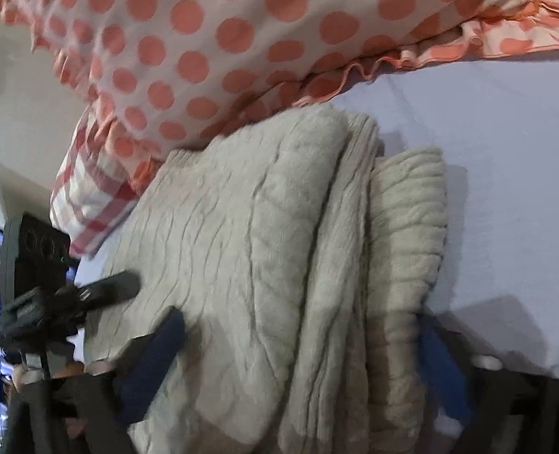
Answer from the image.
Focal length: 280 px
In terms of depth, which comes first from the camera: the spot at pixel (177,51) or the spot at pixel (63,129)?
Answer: The spot at pixel (177,51) is nearer the lens.
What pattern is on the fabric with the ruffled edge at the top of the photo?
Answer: It has orange-red polka dots on a paler pinkish background.
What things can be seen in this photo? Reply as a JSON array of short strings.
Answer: ["folded beige fabric item", "pale lavender sheet", "polka-dot fabric with a ruffled edge", "red and white checked cloth", "black gripper parts"]
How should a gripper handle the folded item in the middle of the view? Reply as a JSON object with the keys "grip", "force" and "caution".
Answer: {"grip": "pinch several folded layers together", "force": "gentle", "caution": "lift slowly so the folds don't come undone"}
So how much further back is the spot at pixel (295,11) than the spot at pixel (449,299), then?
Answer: By about 5.2 centimeters.
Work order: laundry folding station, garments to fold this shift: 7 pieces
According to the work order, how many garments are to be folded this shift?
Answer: 7 pieces
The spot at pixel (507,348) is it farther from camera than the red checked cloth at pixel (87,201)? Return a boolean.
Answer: False
